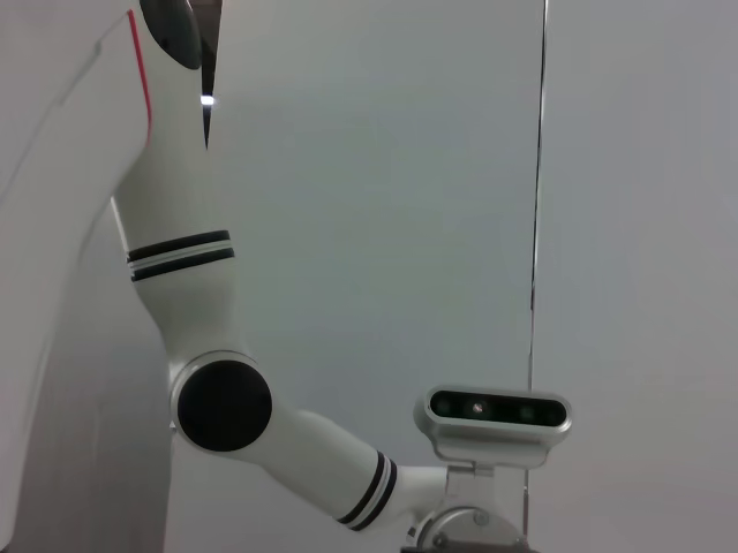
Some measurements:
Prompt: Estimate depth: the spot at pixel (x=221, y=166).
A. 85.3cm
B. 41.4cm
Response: A

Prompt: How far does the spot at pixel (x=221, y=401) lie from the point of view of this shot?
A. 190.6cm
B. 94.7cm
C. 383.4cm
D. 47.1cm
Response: D

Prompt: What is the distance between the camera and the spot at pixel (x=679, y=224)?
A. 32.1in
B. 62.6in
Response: A

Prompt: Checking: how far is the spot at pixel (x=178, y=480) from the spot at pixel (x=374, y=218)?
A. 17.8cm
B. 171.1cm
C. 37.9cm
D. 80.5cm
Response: C

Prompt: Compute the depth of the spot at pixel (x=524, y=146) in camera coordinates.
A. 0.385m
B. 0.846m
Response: B

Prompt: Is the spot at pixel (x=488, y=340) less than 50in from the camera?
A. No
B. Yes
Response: B

